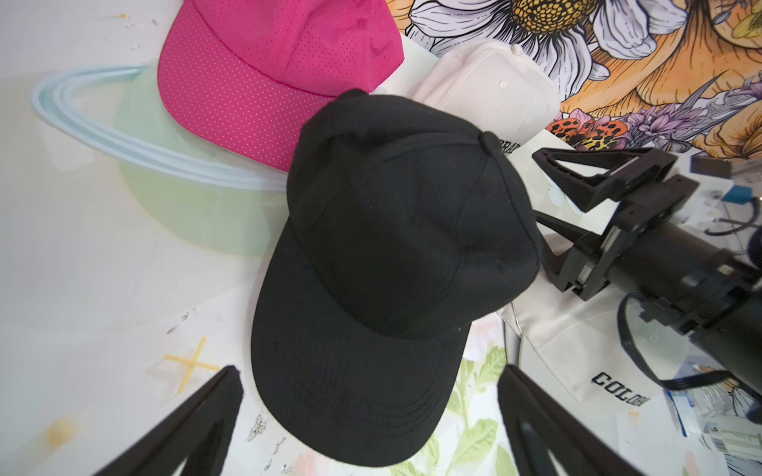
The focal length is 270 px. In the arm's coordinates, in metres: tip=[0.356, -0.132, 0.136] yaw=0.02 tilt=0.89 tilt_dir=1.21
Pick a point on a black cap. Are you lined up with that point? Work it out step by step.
Black cap: pixel (408, 246)
Spot straight below the gripper: (313, 358)
Offset right in the image ≈ 0.029 m
Offset up in the image ≈ 0.055 m
Image right, in the arm's axes = (cos(yaw), sin(yaw)) = (cos(0.02), sin(0.02)) = (1.000, 0.020)
Image up, in the arm's axes = (-sin(yaw), cos(yaw)) = (-0.020, 1.000)
Move = offset right * image right + offset up * image up = 0.029 * (1.000, 0.020) + 0.055 * (-0.020, 1.000) = (0.028, 0.056) m
Target = tip + move = (0.356, -0.132) + (0.028, 0.056) = (0.384, -0.076) m
Distance to move = sqrt(0.028^2 + 0.056^2) = 0.063 m
Lined up (within 0.02 m)? 0.063 >= 0.02, so no
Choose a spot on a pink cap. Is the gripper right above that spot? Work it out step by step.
Pink cap: pixel (258, 62)
Spot straight below the gripper: (313, 358)
Offset right in the image ≈ -0.061 m
Offset up in the image ≈ 0.209 m
Image right, in the arm's axes = (cos(yaw), sin(yaw)) = (cos(0.02), sin(0.02)) = (1.000, 0.020)
Image up, in the arm's axes = (-sin(yaw), cos(yaw)) = (-0.020, 1.000)
Move = offset right * image right + offset up * image up = -0.061 * (1.000, 0.020) + 0.209 * (-0.020, 1.000) = (-0.065, 0.208) m
Target = tip + move = (0.356, -0.132) + (-0.065, 0.208) = (0.291, 0.076) m
Distance to move = sqrt((-0.065)^2 + 0.208^2) = 0.218 m
Lined up (within 0.02 m)? 0.218 >= 0.02, so no
